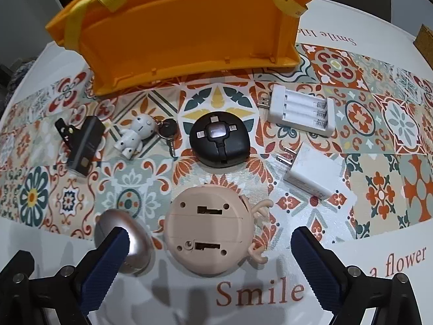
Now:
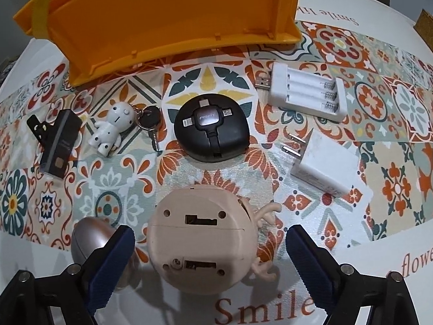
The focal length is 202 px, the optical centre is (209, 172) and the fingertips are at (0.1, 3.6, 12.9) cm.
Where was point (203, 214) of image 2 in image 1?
[211, 206]
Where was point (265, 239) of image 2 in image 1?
[261, 232]
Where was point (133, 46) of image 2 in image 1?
[153, 64]
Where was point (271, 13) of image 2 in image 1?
[273, 40]
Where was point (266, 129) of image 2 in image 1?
[265, 142]
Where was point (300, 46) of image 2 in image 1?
[298, 69]
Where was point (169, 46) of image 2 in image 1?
[184, 66]
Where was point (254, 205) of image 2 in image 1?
[252, 203]
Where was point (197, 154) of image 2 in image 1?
[207, 161]
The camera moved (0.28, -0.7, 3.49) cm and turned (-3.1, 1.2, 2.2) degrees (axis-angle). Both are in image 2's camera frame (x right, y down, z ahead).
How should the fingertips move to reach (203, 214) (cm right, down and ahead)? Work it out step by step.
Match in image 1: (211, 206)
Lens distortion: small
Corrected for the turn = (211, 206) rotated by (3.1, -1.2, -2.2) degrees = (208, 195)
Disparity in y = 195 - 214 = -19 px
Pixels from centre = 195 - 172 = 23 px
Depth = (focal length * move down - pixels from centre * move ahead) / disparity = (202 * (-0.7) - 23 * 3.49) / (-19) = (-141.4 - 80.27) / (-19) = -221.67 / (-19) = 11.7 cm
Right of the camera = (x - centre x) * depth / focal length = (203 - 209) * 11.7 / 202 = -0.3 cm
Down from the camera = (y - centre y) * depth / focal length = (214 - 172) * 11.7 / 202 = 2.4 cm
From the fingertips = (right, down, depth) - fingertips = (-0.3, 2.4, 11.7) - (0.1, 3.6, 12.9) = (-0.4, -1.2, -1.2) cm
If I closed now, would that point be between the fingertips? maybe
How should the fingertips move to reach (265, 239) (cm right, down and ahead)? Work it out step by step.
Match in image 1: (261, 232)
Lens distortion: small
Corrected for the turn = (261, 232) rotated by (3.1, -1.2, -2.2) degrees = (258, 218)
Disparity in y = 218 - 239 = -21 px
Pixels from centre = 218 - 172 = 46 px
Depth = (focal length * move down - pixels from centre * move ahead) / disparity = (202 * (-0.7) - 46 * 3.49) / (-21) = (-141.4 - 160.54) / (-21) = -301.94 / (-21) = 14.4 cm
Right of the camera ≈ 4.3 cm
Down from the camera ≈ 5.1 cm
From the fingertips = (right, down, depth) - fingertips = (4.3, 5.1, 14.4) - (0.1, 3.6, 12.9) = (4.2, 1.5, 1.5) cm
If I closed now, would that point be between the fingertips? no
